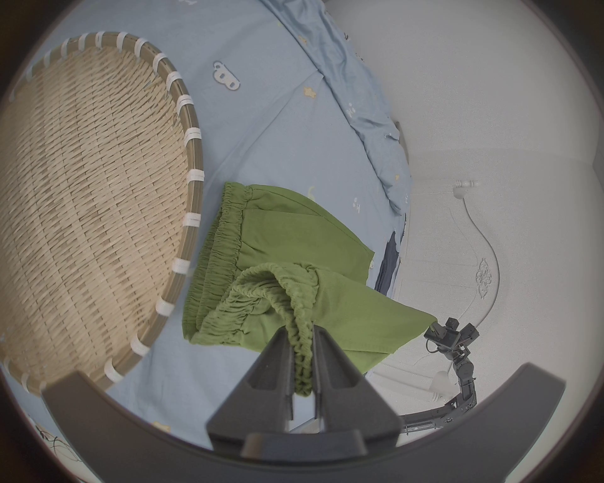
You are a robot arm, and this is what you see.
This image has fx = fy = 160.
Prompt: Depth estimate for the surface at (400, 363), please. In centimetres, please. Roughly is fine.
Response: About 71 cm.

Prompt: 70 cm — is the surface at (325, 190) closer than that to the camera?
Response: Yep.

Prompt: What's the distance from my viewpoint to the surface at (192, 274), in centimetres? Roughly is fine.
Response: About 15 cm.

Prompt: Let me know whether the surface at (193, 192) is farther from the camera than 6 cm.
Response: Yep.

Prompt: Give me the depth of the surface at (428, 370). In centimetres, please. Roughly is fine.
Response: About 60 cm.

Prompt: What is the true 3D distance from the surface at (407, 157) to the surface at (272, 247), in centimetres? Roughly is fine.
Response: About 175 cm.

